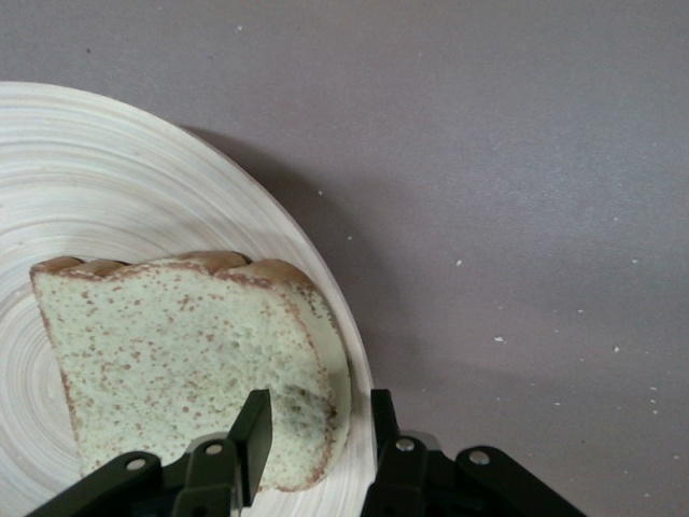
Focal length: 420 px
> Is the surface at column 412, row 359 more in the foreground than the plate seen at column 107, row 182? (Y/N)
N
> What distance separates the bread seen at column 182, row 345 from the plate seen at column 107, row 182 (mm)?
77 mm
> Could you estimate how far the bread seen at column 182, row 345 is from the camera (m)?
0.17 m
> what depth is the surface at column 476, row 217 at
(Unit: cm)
20 cm
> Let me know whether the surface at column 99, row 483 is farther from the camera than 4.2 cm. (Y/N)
Y
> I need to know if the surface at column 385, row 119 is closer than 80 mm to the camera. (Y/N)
N
